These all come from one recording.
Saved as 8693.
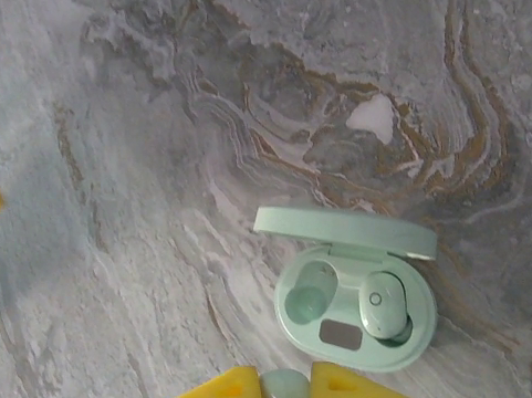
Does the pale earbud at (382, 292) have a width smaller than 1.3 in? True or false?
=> true
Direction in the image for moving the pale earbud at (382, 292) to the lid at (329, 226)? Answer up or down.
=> up
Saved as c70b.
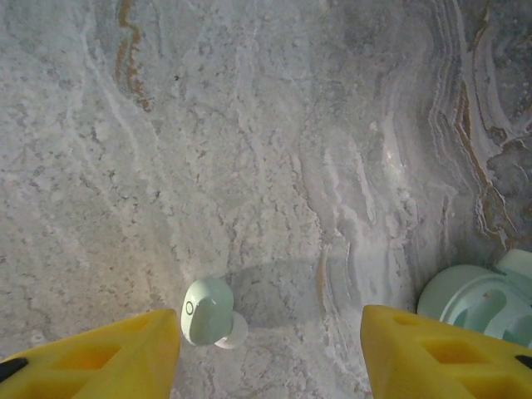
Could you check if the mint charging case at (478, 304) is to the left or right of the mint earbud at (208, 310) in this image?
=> right
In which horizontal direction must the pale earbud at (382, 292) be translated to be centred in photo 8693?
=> left
